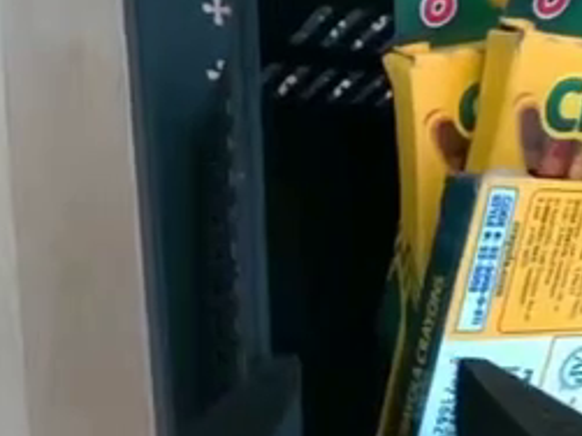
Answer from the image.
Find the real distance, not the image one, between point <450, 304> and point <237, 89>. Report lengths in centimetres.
As the crow flies, point <450, 304> to point <237, 89> is 5.1 centimetres.
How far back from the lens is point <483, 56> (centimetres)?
Point <483, 56> has a depth from the camera of 13.8 centimetres.
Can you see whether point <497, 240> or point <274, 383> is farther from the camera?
Comparing how far point <497, 240> and point <274, 383> are from the camera, the farther is point <497, 240>.
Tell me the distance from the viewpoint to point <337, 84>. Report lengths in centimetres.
From the lens, point <337, 84> is about 15.9 centimetres away.
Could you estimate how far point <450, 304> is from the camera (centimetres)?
Point <450, 304> has a depth from the camera of 12.6 centimetres.
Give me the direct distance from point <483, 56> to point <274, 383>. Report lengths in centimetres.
The Euclidean distance from point <483, 56> to point <274, 383> measures 7.6 centimetres.
